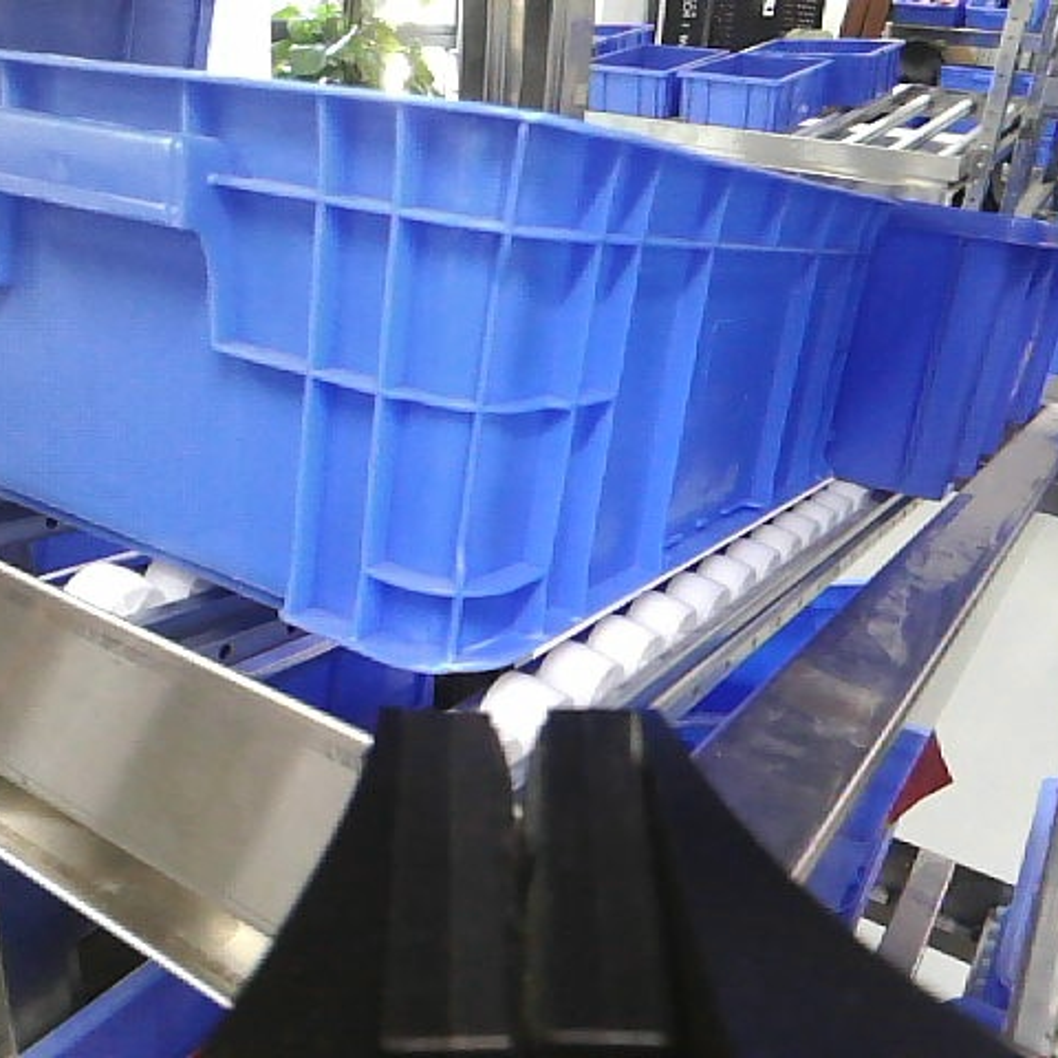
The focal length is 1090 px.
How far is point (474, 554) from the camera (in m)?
0.33
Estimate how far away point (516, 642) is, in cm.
34.9
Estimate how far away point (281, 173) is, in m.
0.32
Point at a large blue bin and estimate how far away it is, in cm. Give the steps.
Location: (955, 336)
Edges: (918, 495), (988, 215)
Span in the image = √((988 − 918)² + (495 − 215)²) = 289 px
True span ≈ 16.9 cm
Depth = focal length × true span / span in the image = 1090 × 16.9 / 289 = 63.7 cm
